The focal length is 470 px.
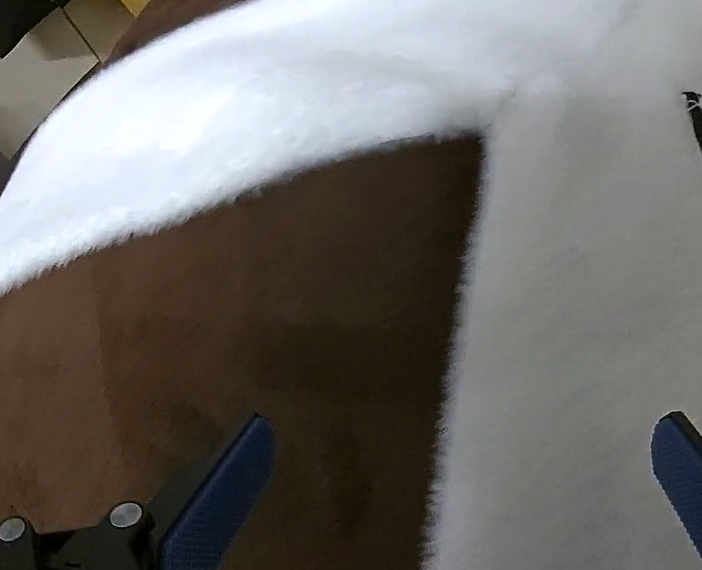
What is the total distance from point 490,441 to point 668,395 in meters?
0.057

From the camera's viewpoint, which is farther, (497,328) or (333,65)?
(333,65)

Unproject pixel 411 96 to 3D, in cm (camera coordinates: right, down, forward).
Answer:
(2.3, -8.1, 18.9)

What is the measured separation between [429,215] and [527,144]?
4.7cm

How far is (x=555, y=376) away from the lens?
0.130m

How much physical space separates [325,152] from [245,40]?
4.14 inches

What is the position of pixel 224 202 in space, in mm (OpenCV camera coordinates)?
(-59, -37, 208)

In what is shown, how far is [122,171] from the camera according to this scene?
0.231 meters

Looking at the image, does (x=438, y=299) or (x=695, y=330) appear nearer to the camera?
(x=695, y=330)

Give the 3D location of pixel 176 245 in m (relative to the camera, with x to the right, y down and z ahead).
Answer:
(-0.082, -0.018, 0.207)

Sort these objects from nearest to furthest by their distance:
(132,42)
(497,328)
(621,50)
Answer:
(497,328)
(621,50)
(132,42)

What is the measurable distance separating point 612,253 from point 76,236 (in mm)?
258

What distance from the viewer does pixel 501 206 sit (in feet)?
0.515

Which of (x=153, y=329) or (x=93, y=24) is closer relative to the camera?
(x=153, y=329)

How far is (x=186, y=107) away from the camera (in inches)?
8.90

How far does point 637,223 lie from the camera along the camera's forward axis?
14.0 cm

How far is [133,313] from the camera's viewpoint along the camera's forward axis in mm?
199

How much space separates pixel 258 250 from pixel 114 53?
0.829ft

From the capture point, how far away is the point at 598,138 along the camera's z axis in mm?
157

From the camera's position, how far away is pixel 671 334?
0.122 meters

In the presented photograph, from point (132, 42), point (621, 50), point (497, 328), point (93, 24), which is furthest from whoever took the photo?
point (93, 24)

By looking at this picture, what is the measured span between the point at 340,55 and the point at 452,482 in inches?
7.56

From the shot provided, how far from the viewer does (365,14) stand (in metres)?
0.219
